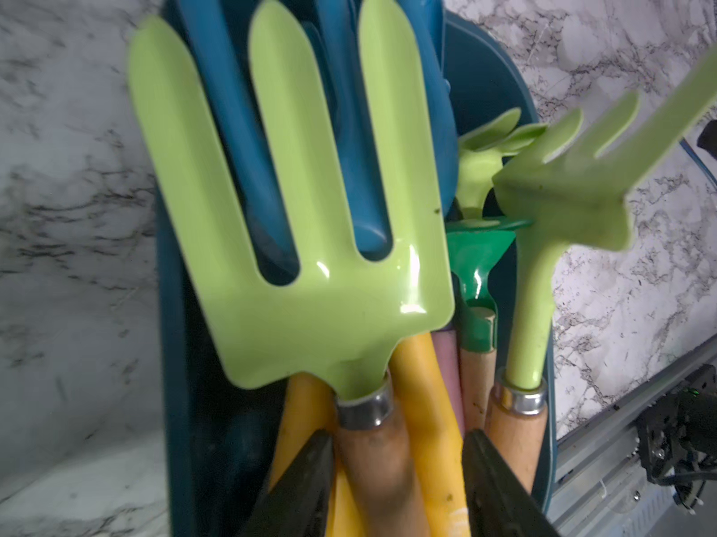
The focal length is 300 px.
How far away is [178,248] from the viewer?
87 millimetres

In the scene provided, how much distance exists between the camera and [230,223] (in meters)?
0.076

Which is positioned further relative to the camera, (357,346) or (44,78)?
(44,78)

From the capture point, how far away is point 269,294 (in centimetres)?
7.8

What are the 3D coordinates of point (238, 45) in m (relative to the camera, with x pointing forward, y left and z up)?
(0.078, 0.029, 0.051)

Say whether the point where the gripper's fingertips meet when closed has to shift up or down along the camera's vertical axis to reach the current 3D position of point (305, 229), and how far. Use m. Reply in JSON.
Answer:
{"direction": "up", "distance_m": 0.061}

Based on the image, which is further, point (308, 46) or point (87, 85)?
point (87, 85)

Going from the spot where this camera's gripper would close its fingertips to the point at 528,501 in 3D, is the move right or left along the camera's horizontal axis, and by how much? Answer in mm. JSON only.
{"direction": "right", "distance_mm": 25}

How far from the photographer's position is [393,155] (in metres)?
0.080

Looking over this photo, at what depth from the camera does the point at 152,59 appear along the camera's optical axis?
71 mm

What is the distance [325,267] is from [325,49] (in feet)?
0.170

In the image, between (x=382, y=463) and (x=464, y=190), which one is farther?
(x=464, y=190)

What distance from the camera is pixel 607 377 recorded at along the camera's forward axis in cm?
26.8

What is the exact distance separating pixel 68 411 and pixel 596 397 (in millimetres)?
369

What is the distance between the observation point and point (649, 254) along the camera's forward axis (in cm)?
30.8

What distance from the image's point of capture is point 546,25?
248mm

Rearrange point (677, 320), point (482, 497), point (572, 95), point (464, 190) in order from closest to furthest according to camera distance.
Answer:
1. point (482, 497)
2. point (464, 190)
3. point (572, 95)
4. point (677, 320)

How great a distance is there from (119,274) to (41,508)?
85 mm

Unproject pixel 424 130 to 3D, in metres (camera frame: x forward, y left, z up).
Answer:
(0.080, -0.018, 0.035)

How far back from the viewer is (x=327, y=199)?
7.8cm

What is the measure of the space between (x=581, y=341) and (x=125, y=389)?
12.80 inches

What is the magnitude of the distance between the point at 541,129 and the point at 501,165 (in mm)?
19

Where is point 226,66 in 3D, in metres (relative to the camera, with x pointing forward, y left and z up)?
(0.074, 0.030, 0.044)

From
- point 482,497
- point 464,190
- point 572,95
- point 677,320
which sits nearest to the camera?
point 482,497

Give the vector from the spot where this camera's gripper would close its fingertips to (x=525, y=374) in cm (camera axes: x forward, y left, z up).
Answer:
(0.8, -4.9, 1.6)

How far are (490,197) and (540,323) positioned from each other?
0.056 meters

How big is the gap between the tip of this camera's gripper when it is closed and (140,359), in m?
0.113
